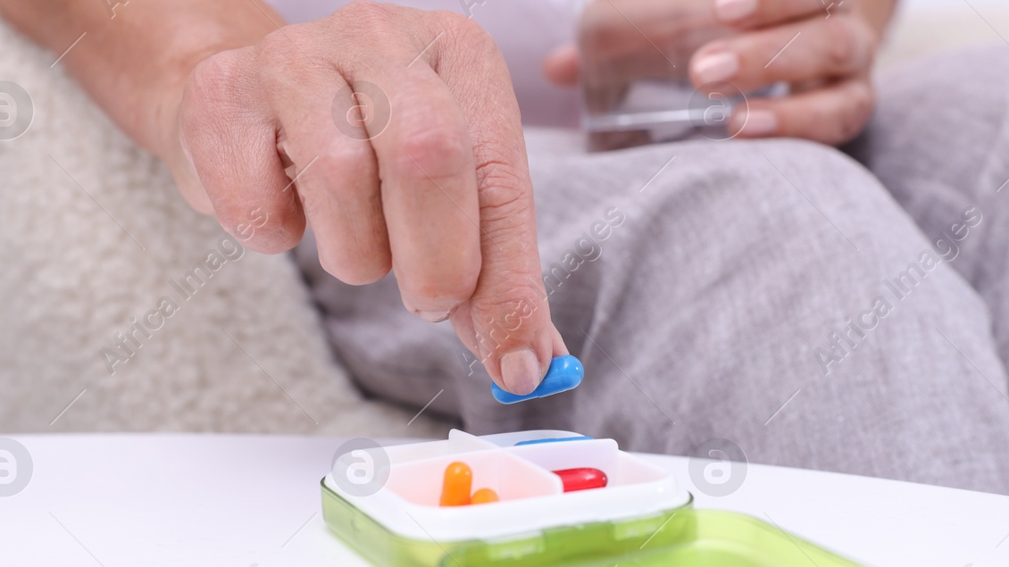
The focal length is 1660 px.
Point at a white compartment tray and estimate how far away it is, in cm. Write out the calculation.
Pixel: (509, 480)
Edges: (332, 489), (678, 484)
Apparent span = √((678 − 332)² + (489 − 484)²) = 346 px
Actual span ≈ 7.1 cm
Depth = focal length × actual span / apparent span = 1660 × 7.1 / 346 = 34.1 cm
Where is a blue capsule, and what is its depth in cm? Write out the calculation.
Pixel: (551, 382)
Edges: (496, 401), (583, 366)
Apparent span = √((583 − 496)² + (401 − 366)²) = 94 px
Actual span ≈ 2.0 cm
Depth = focal length × actual span / apparent span = 1660 × 2.0 / 94 = 35.3 cm
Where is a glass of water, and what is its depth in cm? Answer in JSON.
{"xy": [662, 2], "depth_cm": 50.7}
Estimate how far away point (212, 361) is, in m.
0.52
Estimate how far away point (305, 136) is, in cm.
34.1
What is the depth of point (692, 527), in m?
0.33
